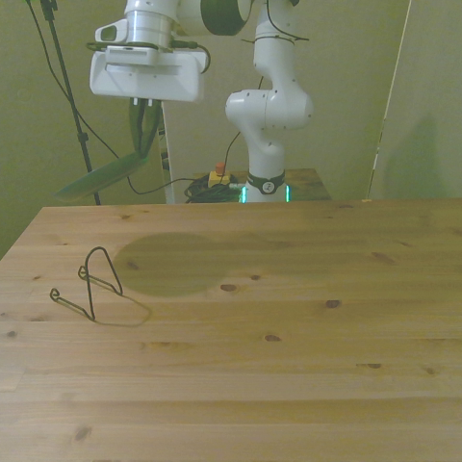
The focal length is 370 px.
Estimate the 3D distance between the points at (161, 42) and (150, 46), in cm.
1.9
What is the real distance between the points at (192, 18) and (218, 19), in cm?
5.1
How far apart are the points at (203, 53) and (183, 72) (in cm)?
4.5
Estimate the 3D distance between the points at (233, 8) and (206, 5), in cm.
4.5
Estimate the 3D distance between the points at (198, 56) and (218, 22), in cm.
7.4
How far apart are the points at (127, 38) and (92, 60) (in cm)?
8.1
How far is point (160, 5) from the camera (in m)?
0.58
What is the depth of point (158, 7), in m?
0.58
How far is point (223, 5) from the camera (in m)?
0.61
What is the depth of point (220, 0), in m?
0.60
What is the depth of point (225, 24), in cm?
62.9
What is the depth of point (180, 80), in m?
0.61
